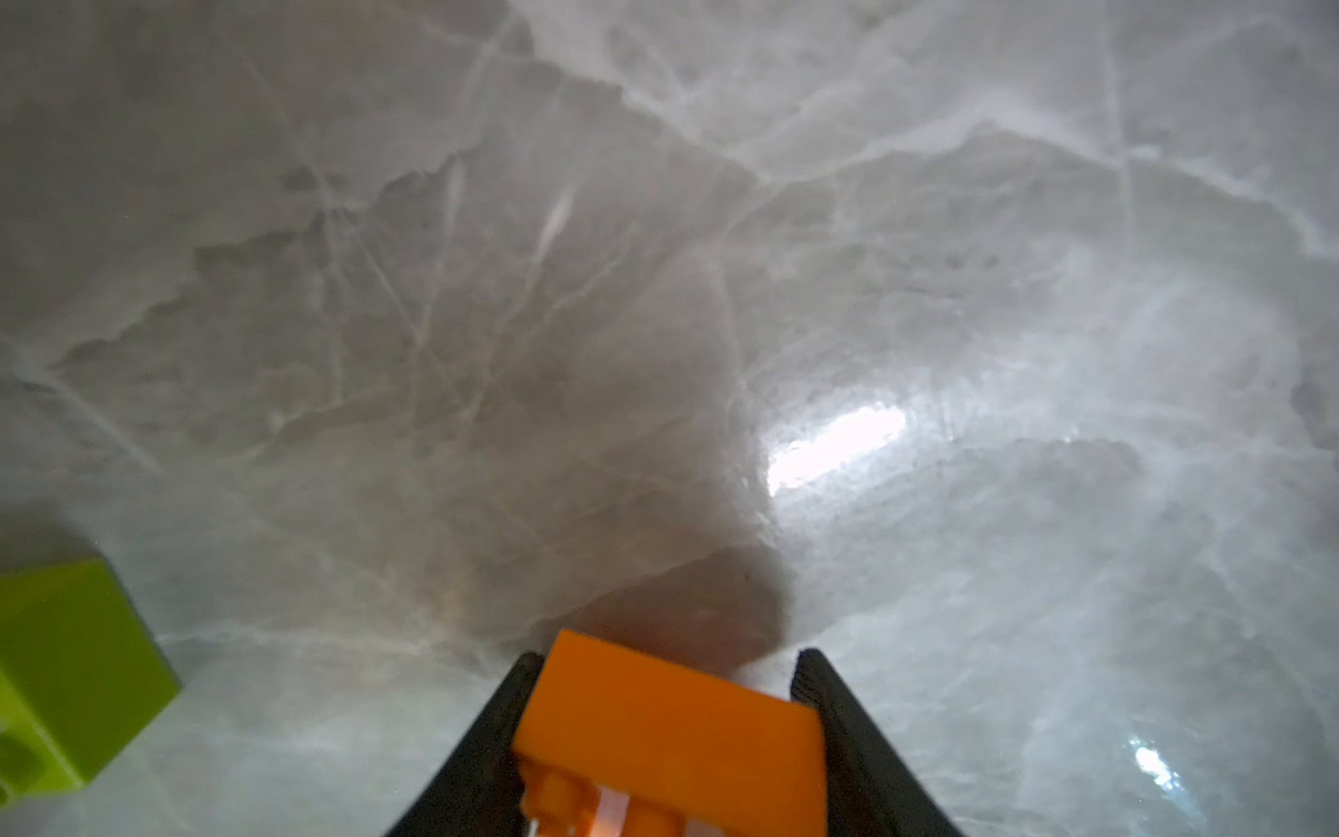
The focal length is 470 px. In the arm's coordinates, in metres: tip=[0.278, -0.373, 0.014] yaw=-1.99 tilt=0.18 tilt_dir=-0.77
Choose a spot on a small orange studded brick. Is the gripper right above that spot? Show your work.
Small orange studded brick: pixel (666, 733)
Going straight down, the gripper lands at: (664, 649)
Error right in the image ~ -0.001 m
Error up in the image ~ 0.013 m (as if seen from straight overhead; perspective puts the point's pixel below the landing spot)
Image right, in the arm's axes = (cos(yaw), sin(yaw)) = (cos(-1.99), sin(-1.99)) = (-0.407, -0.913)
Image up, in the arm's axes = (-sin(yaw), cos(yaw)) = (0.913, -0.407)
Move = error right * image right + error up * image up = -0.001 * (-0.407, -0.913) + 0.013 * (0.913, -0.407) = (0.012, -0.004) m
Target = tip + move = (0.278, -0.373) + (0.012, -0.004) = (0.290, -0.377) m
Distance to move = sqrt(0.012**2 + (-0.004)**2) = 0.013 m
Lined up (within 0.02 m)? 0.013 < 0.02, so yes
